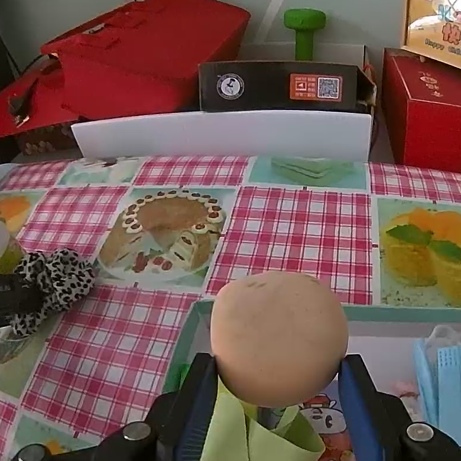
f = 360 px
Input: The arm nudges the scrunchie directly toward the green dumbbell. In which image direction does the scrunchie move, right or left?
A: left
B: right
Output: B: right
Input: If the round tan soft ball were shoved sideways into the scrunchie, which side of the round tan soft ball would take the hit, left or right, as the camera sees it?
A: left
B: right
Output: A: left
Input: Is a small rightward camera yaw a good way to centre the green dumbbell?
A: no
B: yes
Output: B: yes
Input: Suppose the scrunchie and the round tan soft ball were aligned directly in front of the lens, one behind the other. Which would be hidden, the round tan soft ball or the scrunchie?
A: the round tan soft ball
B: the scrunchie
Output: B: the scrunchie
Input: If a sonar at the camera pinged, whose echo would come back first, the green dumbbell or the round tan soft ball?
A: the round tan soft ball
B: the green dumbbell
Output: A: the round tan soft ball
